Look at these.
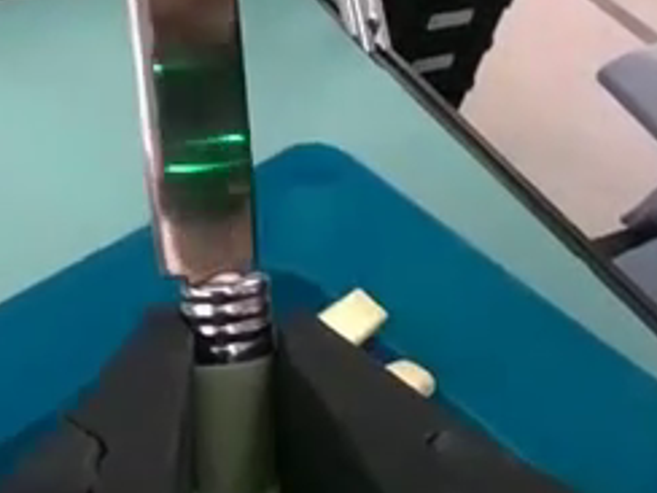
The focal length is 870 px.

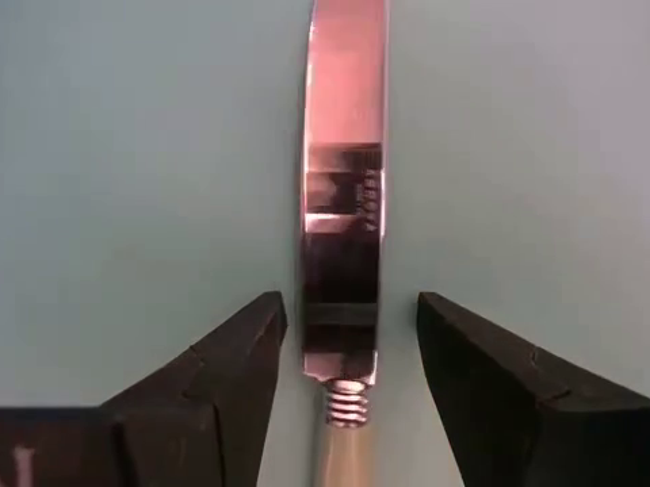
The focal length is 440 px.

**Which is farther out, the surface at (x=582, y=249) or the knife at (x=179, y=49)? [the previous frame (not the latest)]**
Seen from the camera, of the surface at (x=582, y=249) and the knife at (x=179, y=49) the further one is the surface at (x=582, y=249).

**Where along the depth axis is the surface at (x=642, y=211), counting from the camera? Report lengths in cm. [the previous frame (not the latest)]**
The camera's distance to the surface at (x=642, y=211) comes out to 88.3 centimeters.

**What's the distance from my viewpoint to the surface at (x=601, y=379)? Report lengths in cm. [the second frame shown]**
Seen from the camera, the surface at (x=601, y=379) lies at a depth of 6.8 centimeters.

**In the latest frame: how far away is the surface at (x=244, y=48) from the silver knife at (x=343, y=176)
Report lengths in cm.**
Between the silver knife at (x=343, y=176) and the surface at (x=244, y=48), the distance is 3.6 centimeters.

